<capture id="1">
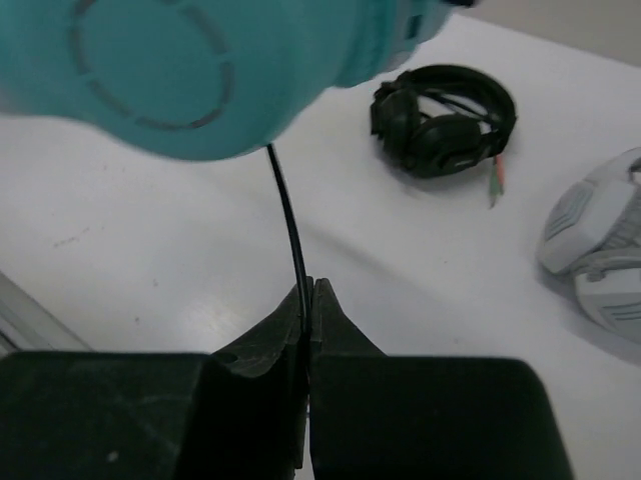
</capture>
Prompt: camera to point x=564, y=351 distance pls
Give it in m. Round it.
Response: 0.35 m

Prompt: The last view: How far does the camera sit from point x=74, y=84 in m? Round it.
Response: 0.10 m

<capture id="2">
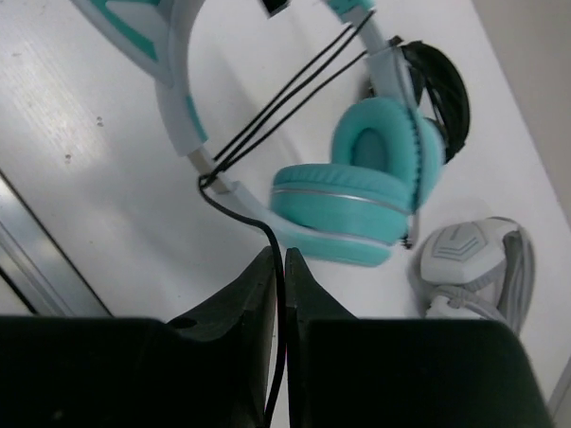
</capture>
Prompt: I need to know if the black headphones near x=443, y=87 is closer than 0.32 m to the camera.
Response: no

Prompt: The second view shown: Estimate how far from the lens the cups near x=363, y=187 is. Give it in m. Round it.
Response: 0.21 m

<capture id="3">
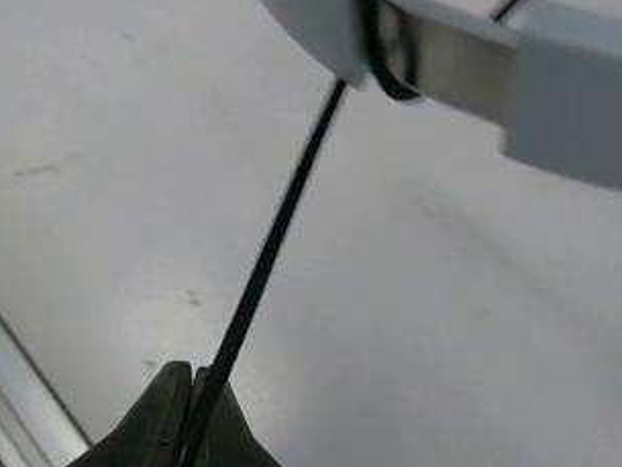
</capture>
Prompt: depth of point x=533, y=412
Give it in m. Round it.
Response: 0.37 m

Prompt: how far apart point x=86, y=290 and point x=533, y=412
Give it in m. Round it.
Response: 0.23 m

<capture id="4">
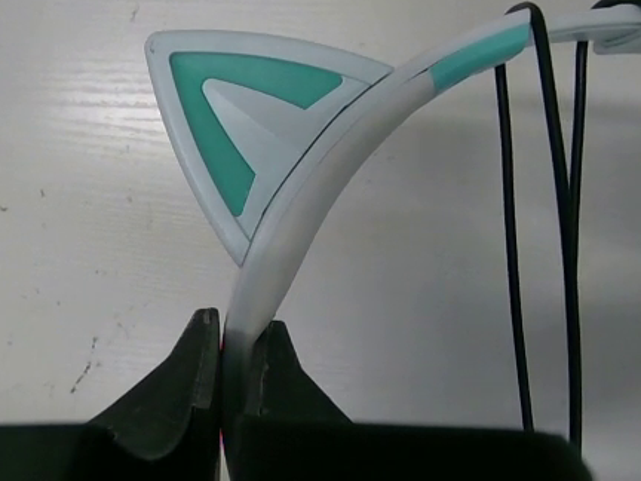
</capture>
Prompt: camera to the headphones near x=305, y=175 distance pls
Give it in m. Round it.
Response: 0.12 m

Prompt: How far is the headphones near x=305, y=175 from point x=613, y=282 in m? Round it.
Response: 0.25 m

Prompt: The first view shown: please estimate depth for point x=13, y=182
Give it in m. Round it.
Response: 0.49 m

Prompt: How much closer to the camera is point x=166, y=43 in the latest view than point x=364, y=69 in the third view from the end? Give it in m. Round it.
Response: 0.36 m

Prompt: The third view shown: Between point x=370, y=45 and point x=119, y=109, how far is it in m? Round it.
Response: 0.37 m

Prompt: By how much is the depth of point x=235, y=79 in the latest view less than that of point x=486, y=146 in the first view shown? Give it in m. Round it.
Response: 0.31 m

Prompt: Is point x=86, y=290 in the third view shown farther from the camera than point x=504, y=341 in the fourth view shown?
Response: yes

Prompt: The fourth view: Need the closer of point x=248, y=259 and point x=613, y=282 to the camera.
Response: point x=248, y=259

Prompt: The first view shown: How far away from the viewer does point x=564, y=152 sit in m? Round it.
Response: 0.48 m

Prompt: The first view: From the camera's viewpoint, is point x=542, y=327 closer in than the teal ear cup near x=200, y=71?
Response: no

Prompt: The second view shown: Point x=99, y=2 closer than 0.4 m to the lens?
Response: yes

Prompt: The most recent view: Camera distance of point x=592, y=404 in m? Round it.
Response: 0.33 m

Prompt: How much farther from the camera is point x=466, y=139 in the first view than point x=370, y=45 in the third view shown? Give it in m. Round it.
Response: 0.29 m

